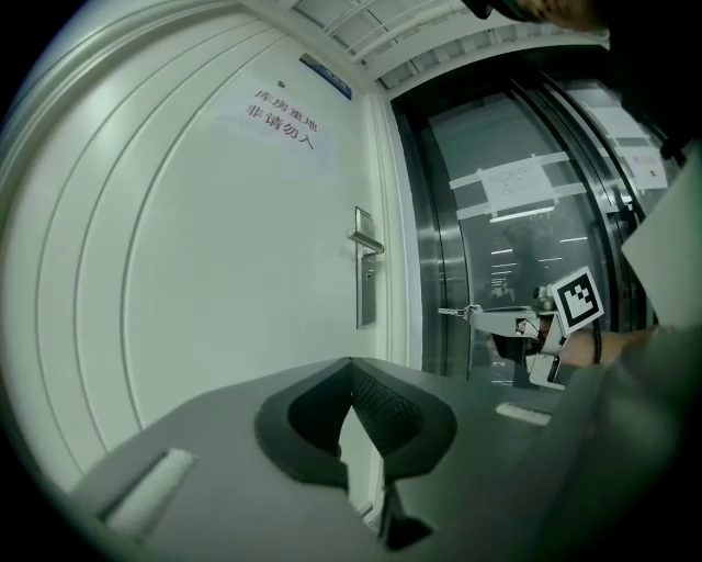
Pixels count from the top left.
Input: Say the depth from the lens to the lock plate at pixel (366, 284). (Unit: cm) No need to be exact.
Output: 44 centimetres
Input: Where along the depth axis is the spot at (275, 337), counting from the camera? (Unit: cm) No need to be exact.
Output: 26 centimetres
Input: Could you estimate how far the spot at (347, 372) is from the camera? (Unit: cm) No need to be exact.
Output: 10 centimetres
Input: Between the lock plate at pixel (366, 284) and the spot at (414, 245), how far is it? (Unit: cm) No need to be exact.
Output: 37 centimetres
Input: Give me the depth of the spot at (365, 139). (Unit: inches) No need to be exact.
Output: 22 inches
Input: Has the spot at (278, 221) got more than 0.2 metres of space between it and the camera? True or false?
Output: true
